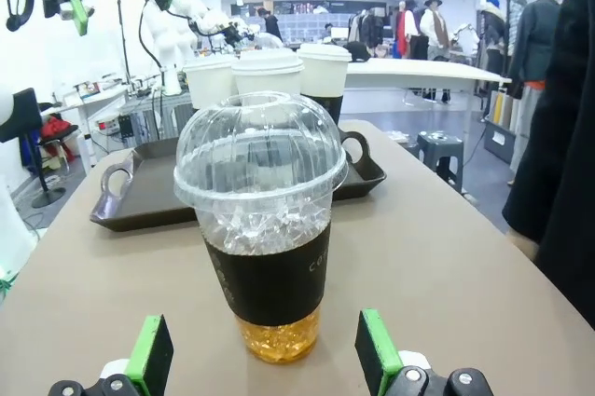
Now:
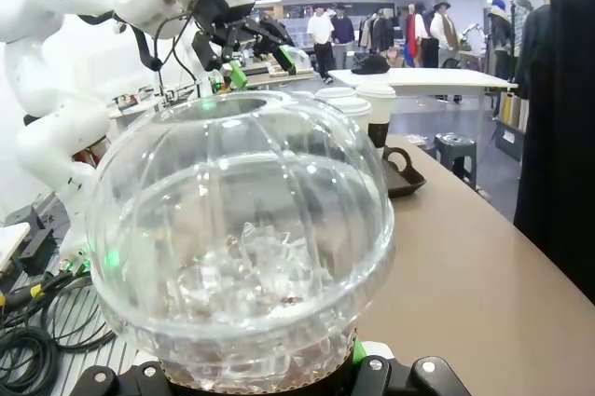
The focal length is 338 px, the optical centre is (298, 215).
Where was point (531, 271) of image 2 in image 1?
[545, 330]
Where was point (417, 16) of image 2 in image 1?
[407, 12]
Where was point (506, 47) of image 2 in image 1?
[499, 46]
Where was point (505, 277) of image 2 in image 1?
[503, 343]
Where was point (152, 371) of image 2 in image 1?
on the gripper
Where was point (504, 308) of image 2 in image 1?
out of view
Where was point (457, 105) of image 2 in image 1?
[445, 105]
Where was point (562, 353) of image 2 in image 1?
out of view
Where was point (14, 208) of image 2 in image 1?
out of view
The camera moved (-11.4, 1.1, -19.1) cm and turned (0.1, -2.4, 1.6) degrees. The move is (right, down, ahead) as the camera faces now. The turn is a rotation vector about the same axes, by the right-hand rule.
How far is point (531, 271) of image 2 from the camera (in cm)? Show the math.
Same point in image 1: (545, 330)
Lens distortion: too large to triangulate
Depth by eye ≈ 40.3 cm
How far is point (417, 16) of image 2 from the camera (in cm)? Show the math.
Same point in image 1: (407, 12)
Lens distortion: too large to triangulate
Depth by eye ≈ 471.4 cm
